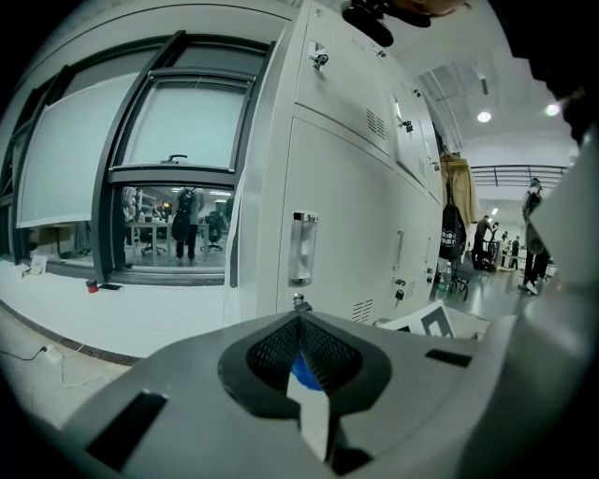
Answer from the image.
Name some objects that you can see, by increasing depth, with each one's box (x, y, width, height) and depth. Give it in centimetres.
white metal locker: [277, 118, 120, 206], 23.3 cm
white metal locker: [385, 173, 45, 146], 34.8 cm
black backpack: [171, 188, 25, 53], 75.6 cm
office chair: [205, 211, 19, 40], 84.3 cm

